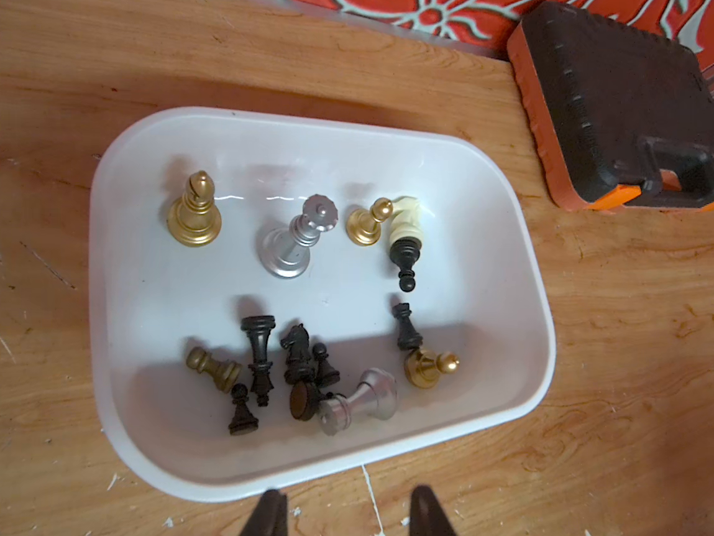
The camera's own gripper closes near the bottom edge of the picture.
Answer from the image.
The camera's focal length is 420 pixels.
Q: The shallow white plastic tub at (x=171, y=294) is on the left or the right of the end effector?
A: Left.
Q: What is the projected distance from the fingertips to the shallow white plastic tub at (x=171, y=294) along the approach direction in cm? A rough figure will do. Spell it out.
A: Fourteen centimetres.
